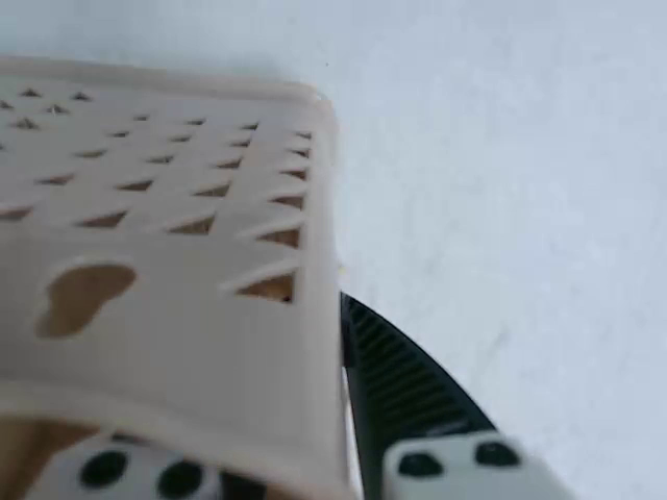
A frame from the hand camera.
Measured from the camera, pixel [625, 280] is two hundred thirty-seven millimetres away.
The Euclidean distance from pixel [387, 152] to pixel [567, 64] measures ninety-eight millimetres.
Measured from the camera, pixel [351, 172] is two hundred twenty-eight millimetres away.
